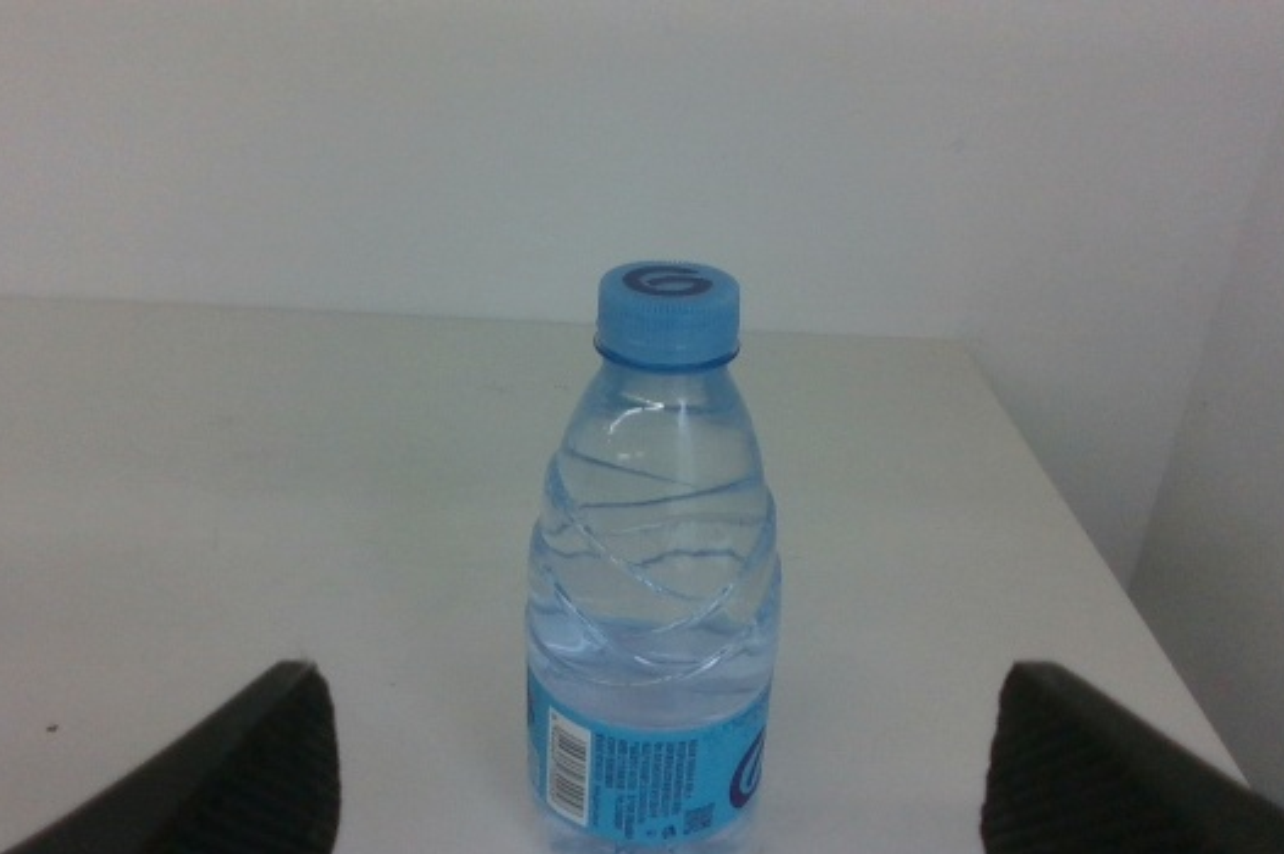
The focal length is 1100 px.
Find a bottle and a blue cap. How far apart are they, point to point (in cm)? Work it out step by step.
Bottle: at (652, 606), depth ≈ 24.6 cm
Blue cap: at (670, 301), depth ≈ 23.1 cm
Difference in the image plane ≈ 6.6 cm
Depth difference = 24.6 - 23.1 = 1.5 cm
Total distance = sqrt(difference in the image plane^2 + depth difference^2) = sqrt(6.6^2 + 1.5^2) = 6.8 cm
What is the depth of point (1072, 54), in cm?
57.5
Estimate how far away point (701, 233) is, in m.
0.624
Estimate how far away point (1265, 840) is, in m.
0.080
